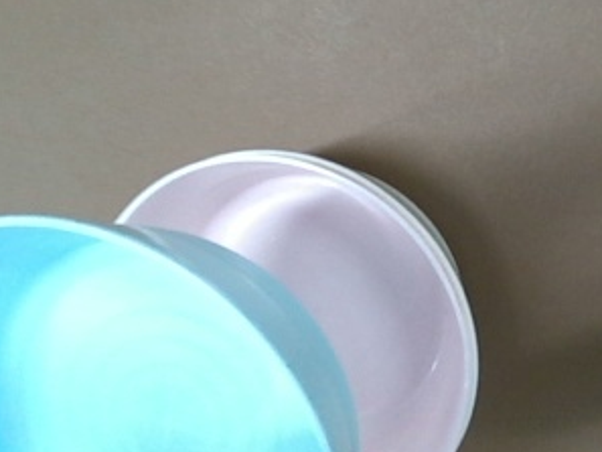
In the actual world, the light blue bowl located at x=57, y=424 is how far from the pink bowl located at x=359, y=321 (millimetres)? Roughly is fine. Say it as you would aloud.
One hundred millimetres
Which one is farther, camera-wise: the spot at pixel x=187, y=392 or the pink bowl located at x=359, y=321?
The pink bowl located at x=359, y=321
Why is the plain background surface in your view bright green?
The background surface isn't bright green; it's a brownish colour.
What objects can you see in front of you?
A light blue bowl and a pale pink bowl
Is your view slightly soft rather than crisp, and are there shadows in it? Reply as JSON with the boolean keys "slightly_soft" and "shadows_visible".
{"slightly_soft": true, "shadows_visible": true}
